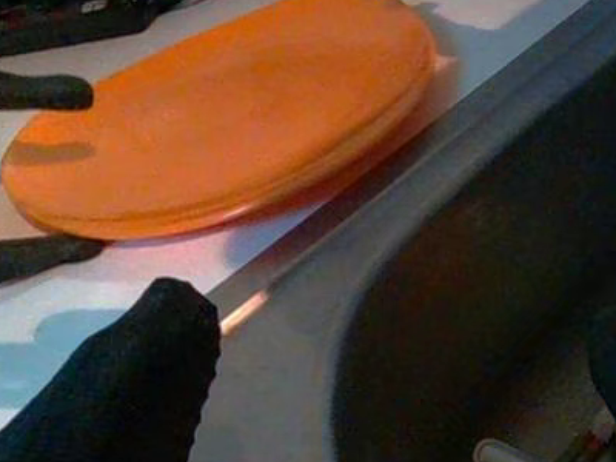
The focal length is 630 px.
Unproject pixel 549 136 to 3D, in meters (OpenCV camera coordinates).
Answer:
(0.106, -0.042, 0.267)

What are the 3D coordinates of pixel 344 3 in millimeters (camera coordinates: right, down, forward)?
(21, -127, 355)

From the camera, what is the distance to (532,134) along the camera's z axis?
10.35 inches

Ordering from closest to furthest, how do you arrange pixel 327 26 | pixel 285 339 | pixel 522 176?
pixel 285 339 < pixel 522 176 < pixel 327 26

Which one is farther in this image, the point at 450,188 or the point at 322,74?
the point at 322,74

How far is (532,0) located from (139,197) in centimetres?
24.5

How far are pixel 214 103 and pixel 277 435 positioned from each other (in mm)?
216

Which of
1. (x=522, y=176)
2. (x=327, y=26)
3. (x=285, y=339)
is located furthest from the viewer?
(x=327, y=26)

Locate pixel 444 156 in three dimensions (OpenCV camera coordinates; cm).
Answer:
(5.7, -3.1, 25.7)

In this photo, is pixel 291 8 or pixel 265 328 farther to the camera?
pixel 291 8

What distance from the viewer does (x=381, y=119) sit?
27.6 cm

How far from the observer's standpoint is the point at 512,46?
1.064 ft

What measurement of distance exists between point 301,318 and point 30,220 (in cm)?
18.4

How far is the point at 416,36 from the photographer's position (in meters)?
0.320

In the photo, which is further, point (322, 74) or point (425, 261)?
point (322, 74)

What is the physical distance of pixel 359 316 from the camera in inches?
8.39

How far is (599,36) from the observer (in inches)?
11.63

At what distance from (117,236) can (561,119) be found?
0.665 feet

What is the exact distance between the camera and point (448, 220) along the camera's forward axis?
241 mm

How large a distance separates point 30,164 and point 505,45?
10.27 inches

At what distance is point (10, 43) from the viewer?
0.547 m

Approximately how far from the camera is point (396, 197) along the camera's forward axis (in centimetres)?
24.5

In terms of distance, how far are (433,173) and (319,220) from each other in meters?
0.051
